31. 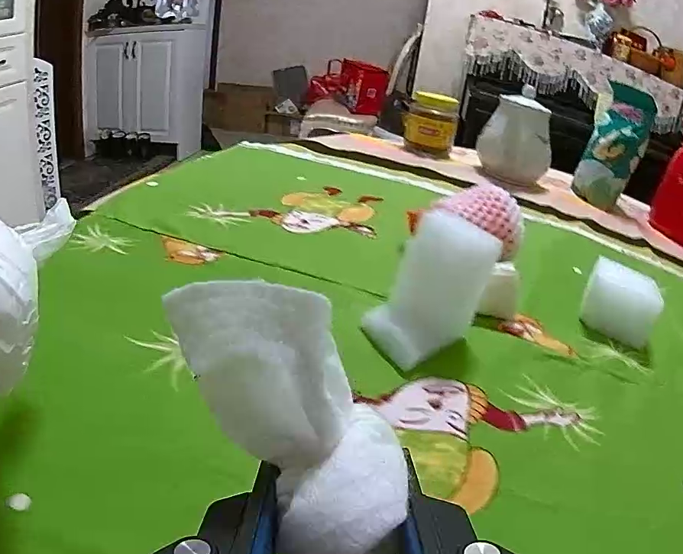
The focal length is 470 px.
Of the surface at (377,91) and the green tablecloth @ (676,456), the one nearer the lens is the green tablecloth @ (676,456).
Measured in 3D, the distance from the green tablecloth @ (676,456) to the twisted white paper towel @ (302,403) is 0.30 m.
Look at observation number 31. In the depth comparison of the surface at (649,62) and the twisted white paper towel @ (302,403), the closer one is the twisted white paper towel @ (302,403).
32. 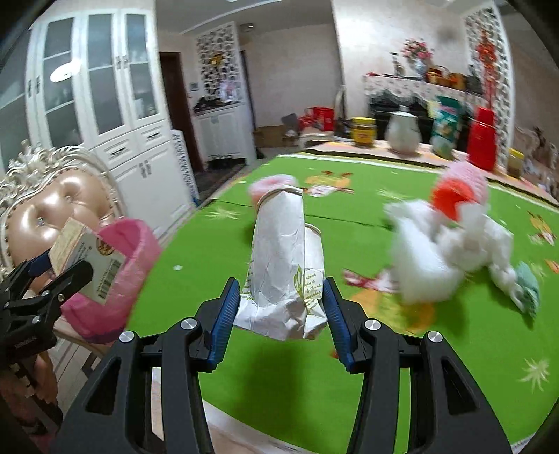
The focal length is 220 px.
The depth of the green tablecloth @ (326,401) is 0.13 m.
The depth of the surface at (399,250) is 0.21 m.
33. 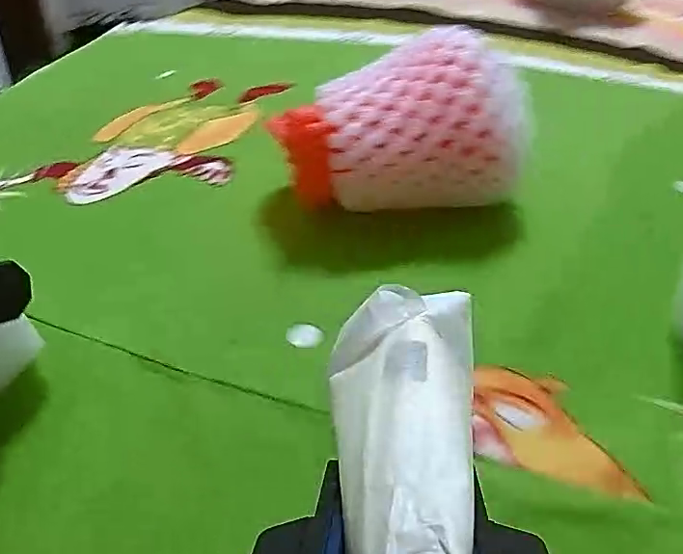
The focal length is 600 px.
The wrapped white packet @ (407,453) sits 0.09 m from the camera.
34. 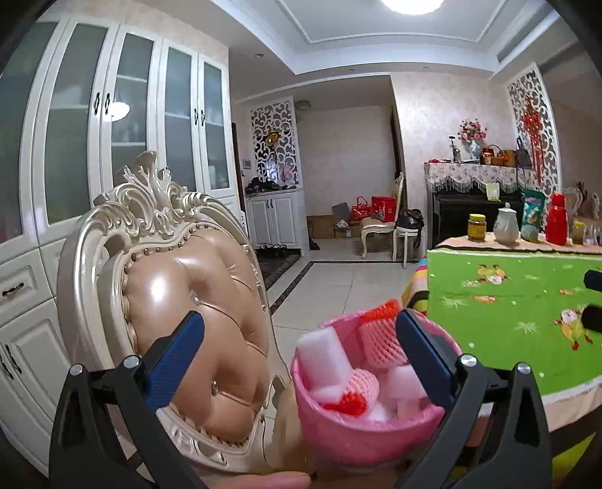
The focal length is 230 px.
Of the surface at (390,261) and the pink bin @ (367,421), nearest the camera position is the pink bin @ (367,421).
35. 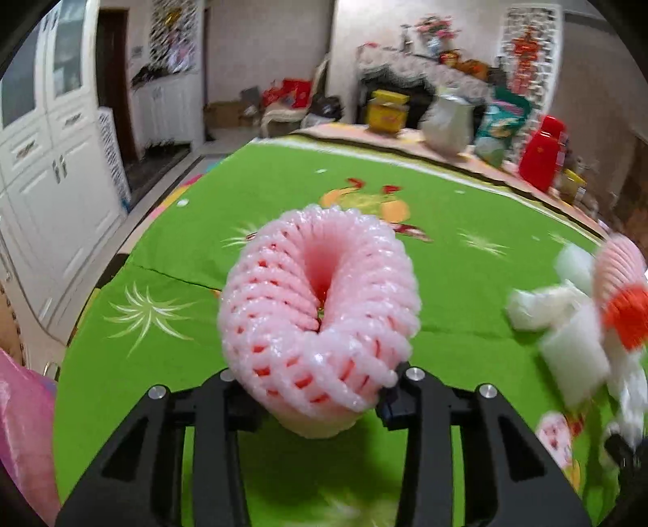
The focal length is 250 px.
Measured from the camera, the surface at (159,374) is 0.12 m away.
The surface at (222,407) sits 0.06 m from the camera.
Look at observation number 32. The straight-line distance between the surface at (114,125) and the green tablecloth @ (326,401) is 1.79 m.
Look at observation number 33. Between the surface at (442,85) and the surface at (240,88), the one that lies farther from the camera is the surface at (240,88).
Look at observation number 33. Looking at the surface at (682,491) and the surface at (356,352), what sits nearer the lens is the surface at (356,352).
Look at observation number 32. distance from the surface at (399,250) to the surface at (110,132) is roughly 1.73 m
